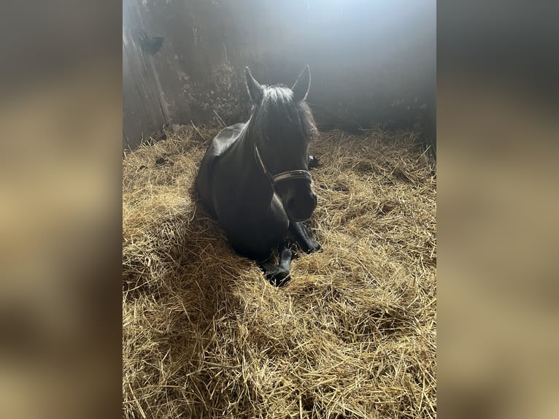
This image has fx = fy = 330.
Input: Determine whether the black horse at (264, 177) is narrower than 0.3 m. Return a boolean.
Output: False
Input: From where this photo was taken, how far away is the black horse at (264, 177)?
Output: The camera is 1.68 m from the black horse at (264, 177).
